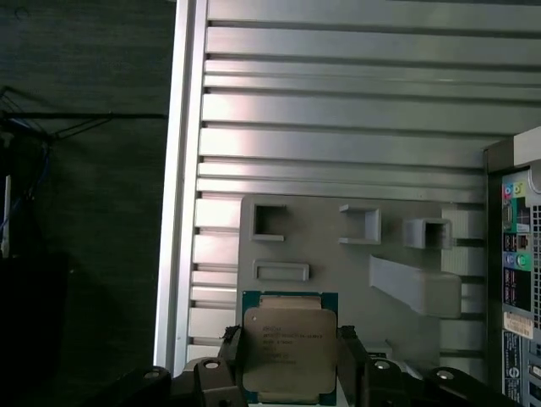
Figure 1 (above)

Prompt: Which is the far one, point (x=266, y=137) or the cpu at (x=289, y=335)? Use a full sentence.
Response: Of point (x=266, y=137) and the cpu at (x=289, y=335), the more distant from the viewpoint is point (x=266, y=137).

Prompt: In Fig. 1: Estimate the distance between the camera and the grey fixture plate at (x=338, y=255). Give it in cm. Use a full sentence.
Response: Seen from the camera, the grey fixture plate at (x=338, y=255) lies at a depth of 36.0 cm.

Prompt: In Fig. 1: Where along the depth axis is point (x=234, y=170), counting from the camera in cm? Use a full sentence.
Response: The camera is separated from point (x=234, y=170) by 37.6 cm.

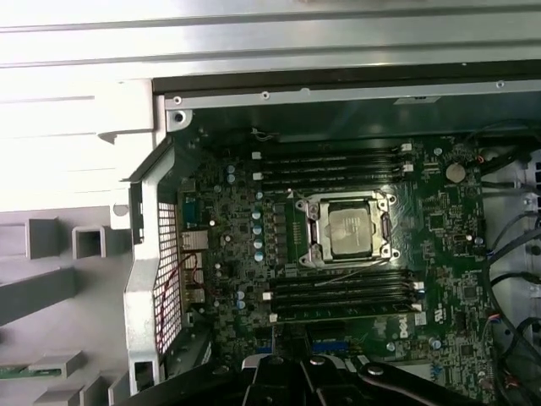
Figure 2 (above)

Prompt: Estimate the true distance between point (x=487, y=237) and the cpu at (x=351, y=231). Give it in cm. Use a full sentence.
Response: The direct distance between point (x=487, y=237) and the cpu at (x=351, y=231) works out to 15.4 cm.

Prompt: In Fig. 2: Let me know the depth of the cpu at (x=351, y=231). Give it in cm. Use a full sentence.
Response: The estimated depth of the cpu at (x=351, y=231) from the camera is 33.0 cm.

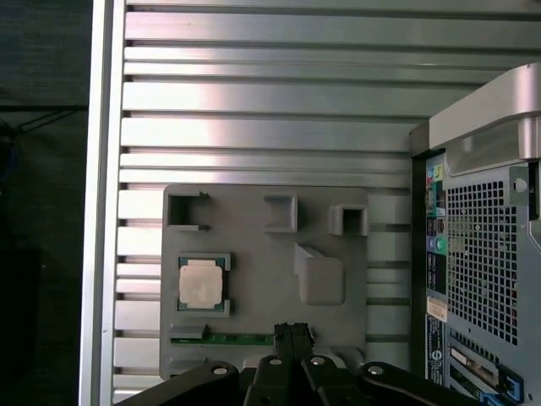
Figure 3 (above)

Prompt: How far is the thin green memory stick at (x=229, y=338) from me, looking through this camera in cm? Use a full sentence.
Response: Looking through the camera, the thin green memory stick at (x=229, y=338) is about 33.9 cm away.

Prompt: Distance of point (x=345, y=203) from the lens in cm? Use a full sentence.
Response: Point (x=345, y=203) appears at a camera distance of 35.8 cm.

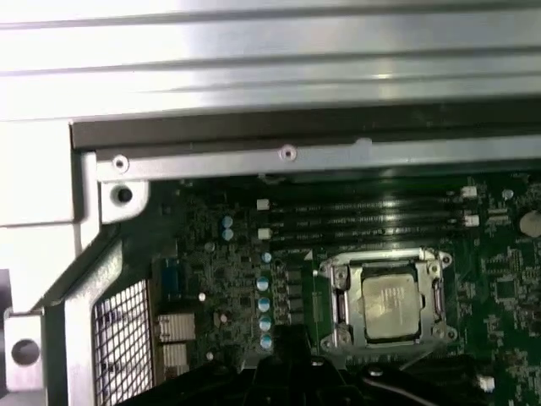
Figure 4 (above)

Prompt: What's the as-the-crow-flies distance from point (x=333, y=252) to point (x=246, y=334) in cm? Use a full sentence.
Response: The estimated distance from point (x=246, y=334) to point (x=333, y=252) is 8.7 cm.

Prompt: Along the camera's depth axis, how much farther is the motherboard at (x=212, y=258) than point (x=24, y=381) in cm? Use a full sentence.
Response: The depth gap between point (x=24, y=381) and the farther motherboard at (x=212, y=258) is 12.7 cm.

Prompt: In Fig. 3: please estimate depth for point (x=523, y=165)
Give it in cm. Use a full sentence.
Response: From the lens, point (x=523, y=165) is about 21.2 cm away.

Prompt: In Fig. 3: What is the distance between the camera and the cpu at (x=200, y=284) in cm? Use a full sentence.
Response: The distance between the lens and the cpu at (x=200, y=284) is 33.9 cm.

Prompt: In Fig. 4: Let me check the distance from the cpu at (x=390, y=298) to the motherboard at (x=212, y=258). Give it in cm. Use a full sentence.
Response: From the cpu at (x=390, y=298) to the motherboard at (x=212, y=258) it is 13.3 cm.

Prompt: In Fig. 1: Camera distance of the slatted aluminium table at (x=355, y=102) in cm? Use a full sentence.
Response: In camera coordinates, the slatted aluminium table at (x=355, y=102) has a depth of 37.8 cm.

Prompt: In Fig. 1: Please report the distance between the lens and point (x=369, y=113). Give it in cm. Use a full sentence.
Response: Looking through the camera, point (x=369, y=113) is about 37.6 cm away.

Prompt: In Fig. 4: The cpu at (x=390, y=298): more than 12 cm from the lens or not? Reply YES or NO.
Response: YES.

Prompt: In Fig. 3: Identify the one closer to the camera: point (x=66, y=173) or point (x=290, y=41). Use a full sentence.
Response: Of point (x=66, y=173) and point (x=290, y=41), the lower depth value goes to point (x=290, y=41).

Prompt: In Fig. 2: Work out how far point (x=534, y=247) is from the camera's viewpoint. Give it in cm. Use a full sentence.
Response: Point (x=534, y=247) has a depth from the camera of 35.2 cm.

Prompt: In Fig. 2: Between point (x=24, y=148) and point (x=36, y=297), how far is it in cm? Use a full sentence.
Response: The distance separating point (x=36, y=297) and point (x=24, y=148) is roughly 16.7 cm.

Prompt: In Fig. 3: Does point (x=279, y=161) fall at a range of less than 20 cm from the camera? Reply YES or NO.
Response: NO.

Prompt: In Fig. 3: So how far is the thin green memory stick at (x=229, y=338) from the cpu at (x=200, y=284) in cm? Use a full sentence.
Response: A straight line from the thin green memory stick at (x=229, y=338) to the cpu at (x=200, y=284) would be 6.3 cm long.

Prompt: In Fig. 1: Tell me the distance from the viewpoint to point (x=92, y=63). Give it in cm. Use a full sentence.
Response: Seen from the camera, point (x=92, y=63) lies at a depth of 127.2 cm.

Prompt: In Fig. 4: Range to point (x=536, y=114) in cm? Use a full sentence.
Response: From the lens, point (x=536, y=114) is about 11.6 cm away.

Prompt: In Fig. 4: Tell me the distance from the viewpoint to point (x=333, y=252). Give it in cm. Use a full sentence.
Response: The photo places point (x=333, y=252) at a depth of 24.5 cm.

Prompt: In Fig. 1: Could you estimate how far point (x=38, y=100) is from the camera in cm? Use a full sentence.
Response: Along the camera's viewing axis, point (x=38, y=100) is 127.1 cm out.

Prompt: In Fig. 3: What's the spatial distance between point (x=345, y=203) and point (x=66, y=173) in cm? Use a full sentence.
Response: The actual distance between point (x=345, y=203) and point (x=66, y=173) is close to 118.9 cm.

